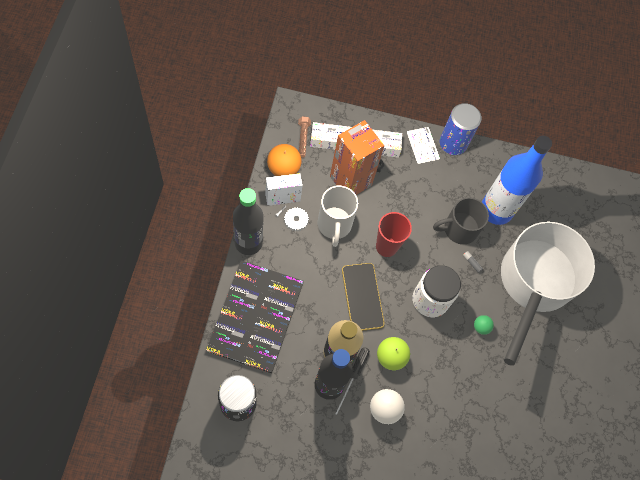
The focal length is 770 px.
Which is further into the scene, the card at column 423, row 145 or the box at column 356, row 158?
The card.
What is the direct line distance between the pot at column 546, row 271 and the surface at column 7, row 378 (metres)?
1.14 meters.
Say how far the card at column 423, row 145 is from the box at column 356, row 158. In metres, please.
0.29 meters.
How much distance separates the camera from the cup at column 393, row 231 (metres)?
1.63 meters.
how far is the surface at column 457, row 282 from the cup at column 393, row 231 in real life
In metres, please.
0.19 meters.
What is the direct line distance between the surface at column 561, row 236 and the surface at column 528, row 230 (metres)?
0.08 meters.
